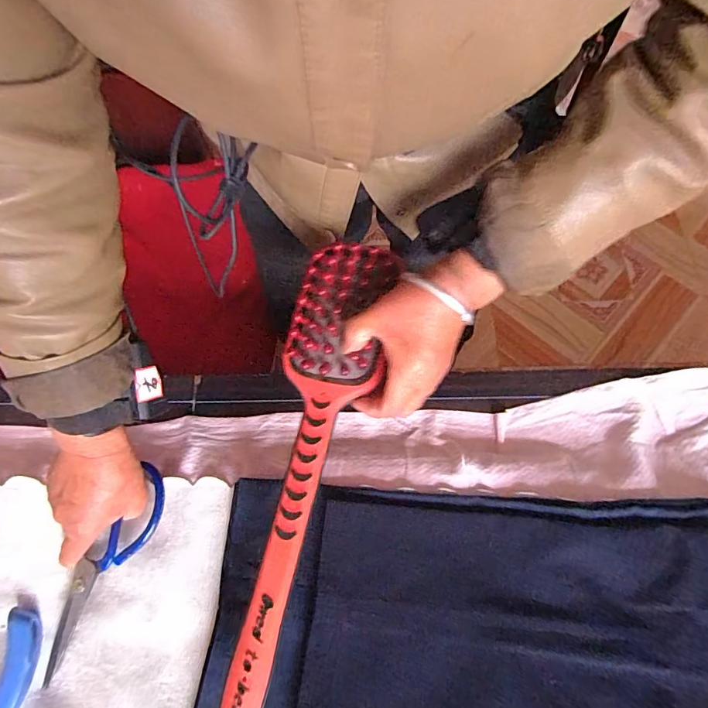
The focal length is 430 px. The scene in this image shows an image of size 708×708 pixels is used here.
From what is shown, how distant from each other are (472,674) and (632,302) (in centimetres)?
122.2

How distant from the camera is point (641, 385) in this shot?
0.472 m

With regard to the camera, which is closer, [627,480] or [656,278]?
[627,480]

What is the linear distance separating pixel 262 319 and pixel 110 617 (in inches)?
19.65

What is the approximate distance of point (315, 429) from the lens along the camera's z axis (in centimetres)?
34.8

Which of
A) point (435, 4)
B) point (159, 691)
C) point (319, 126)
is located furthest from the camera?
point (159, 691)

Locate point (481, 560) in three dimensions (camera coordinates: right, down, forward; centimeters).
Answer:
(11.2, 18.3, 37.7)

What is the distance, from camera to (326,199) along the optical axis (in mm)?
384

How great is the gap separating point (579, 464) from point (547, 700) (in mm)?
201

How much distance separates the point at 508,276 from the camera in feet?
0.974

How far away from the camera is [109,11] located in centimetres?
15.2

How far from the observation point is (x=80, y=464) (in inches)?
13.17

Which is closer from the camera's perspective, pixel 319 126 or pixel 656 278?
pixel 319 126

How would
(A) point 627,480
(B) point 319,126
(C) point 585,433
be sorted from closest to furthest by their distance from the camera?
1. (B) point 319,126
2. (A) point 627,480
3. (C) point 585,433

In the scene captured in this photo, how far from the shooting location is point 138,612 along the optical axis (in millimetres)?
360

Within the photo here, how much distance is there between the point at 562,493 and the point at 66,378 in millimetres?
412

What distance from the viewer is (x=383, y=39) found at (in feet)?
0.508

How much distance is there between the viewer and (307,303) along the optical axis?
368 mm

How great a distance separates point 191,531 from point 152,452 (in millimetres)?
91

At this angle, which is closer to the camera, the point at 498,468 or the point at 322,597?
the point at 322,597

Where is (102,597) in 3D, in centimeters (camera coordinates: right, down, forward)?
(-22.6, 22.0, 36.8)

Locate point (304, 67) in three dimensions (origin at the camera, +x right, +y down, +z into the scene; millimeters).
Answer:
(-18, -101, 161)

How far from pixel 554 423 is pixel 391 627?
10.19 inches
